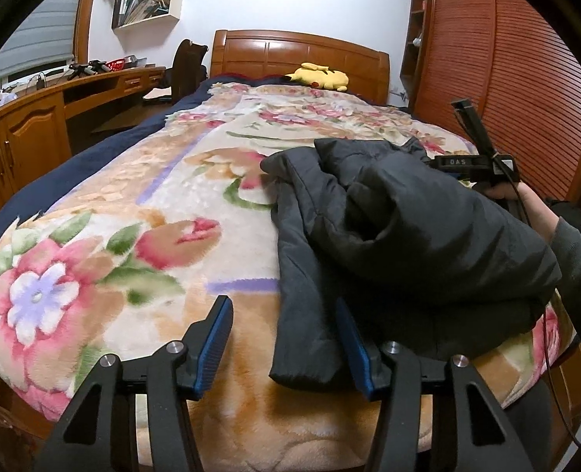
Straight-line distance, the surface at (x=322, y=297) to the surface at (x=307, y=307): 1 cm.
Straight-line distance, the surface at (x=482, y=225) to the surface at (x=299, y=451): 14 cm.
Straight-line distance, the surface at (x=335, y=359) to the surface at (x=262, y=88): 142 cm.
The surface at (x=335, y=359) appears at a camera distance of 10 cm.
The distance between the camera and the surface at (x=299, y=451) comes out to 8 cm.
